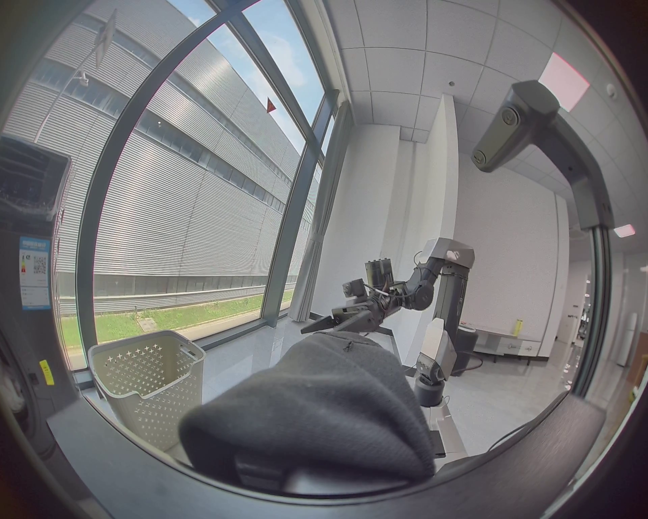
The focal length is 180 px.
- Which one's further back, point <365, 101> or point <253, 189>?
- Point <365, 101>
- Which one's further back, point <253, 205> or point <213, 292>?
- Point <253, 205>
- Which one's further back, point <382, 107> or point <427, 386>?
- Point <382, 107>
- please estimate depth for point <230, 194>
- 104 cm
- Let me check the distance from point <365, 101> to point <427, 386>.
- 293 cm
